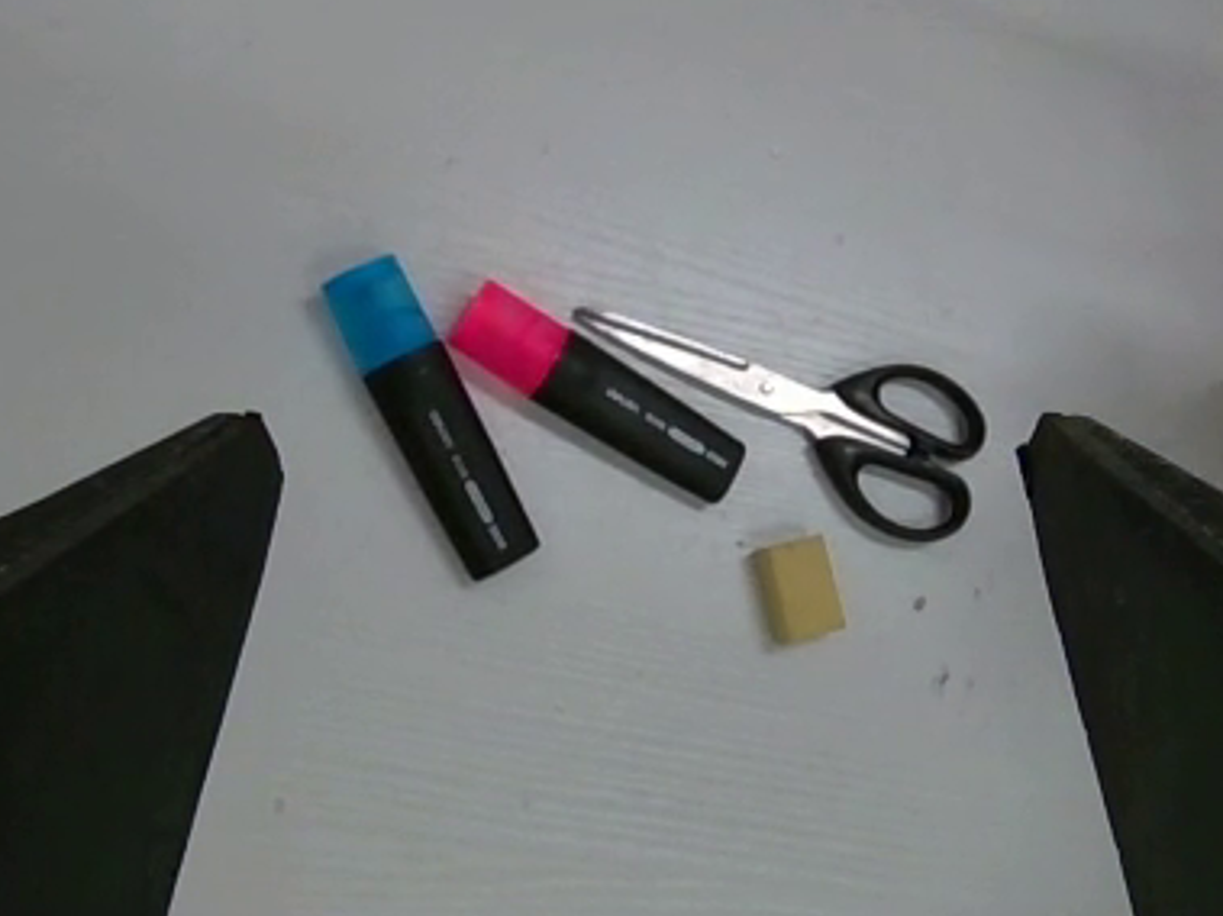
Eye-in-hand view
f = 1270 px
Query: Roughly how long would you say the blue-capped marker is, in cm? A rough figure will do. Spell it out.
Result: Ten centimetres
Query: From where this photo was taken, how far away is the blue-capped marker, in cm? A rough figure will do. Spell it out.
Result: Thirty-nine centimetres
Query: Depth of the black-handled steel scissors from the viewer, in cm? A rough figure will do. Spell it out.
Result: Forty-five centimetres
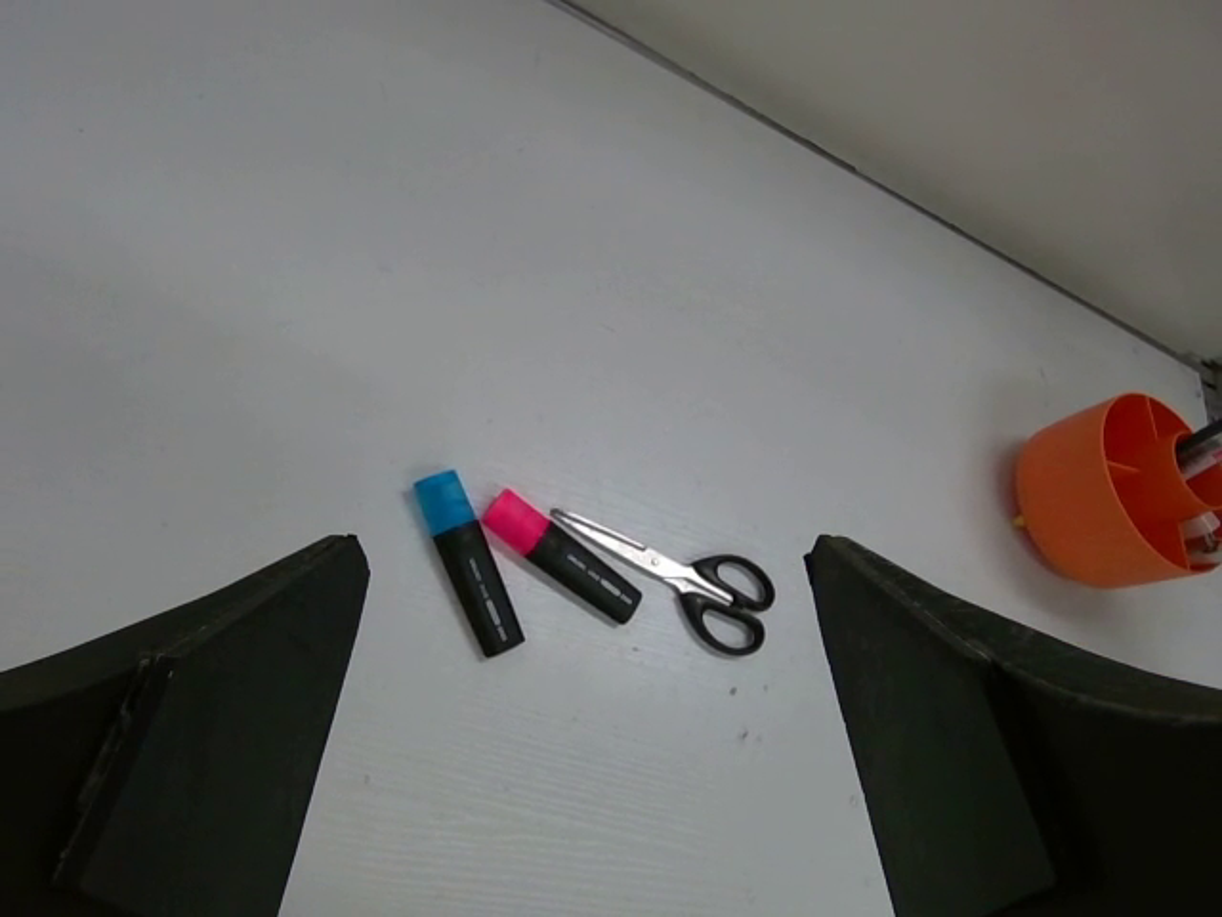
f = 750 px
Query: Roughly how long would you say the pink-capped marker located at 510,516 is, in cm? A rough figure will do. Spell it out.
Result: Ten centimetres
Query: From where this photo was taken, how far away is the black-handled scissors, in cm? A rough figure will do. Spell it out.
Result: Forty-seven centimetres
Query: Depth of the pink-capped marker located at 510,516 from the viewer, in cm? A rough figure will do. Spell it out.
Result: Forty-two centimetres
